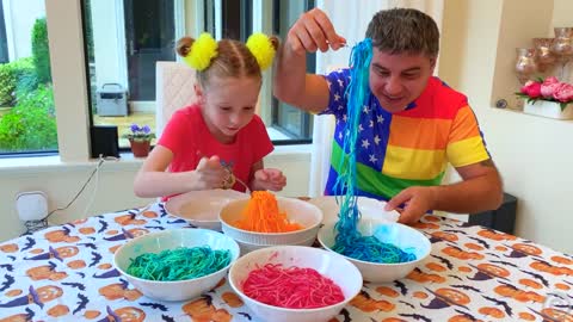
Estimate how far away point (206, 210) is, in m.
1.307
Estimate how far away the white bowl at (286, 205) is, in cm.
116.4
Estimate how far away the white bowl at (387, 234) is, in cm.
107.6
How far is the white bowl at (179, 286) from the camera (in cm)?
97.5
